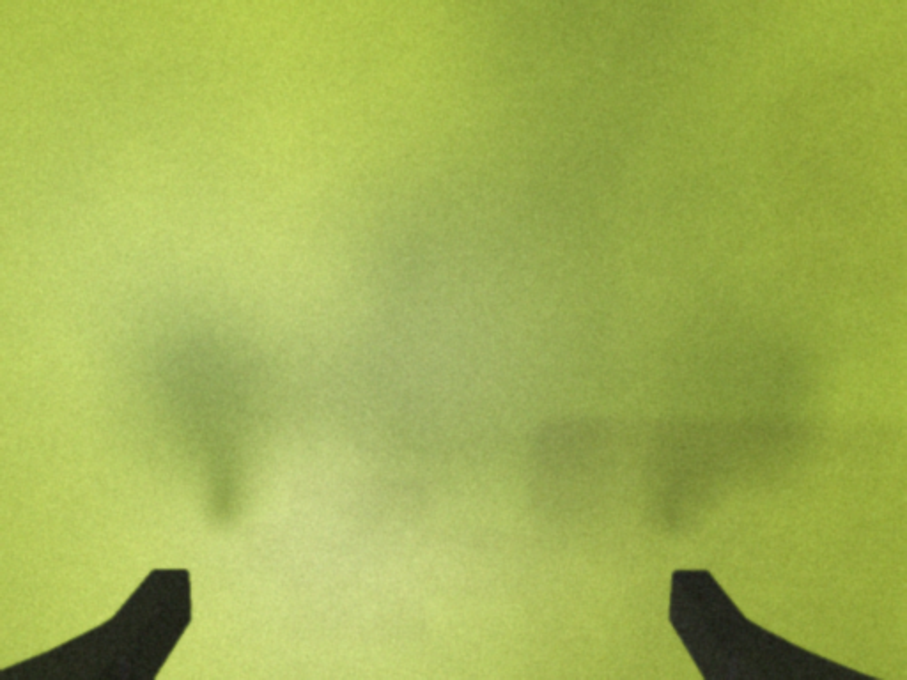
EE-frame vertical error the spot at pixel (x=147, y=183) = up: 3 inches
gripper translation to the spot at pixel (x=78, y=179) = left: 3 inches, then up: 3 inches, then forward: 1 inch
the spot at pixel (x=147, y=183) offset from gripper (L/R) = left: 2 inches
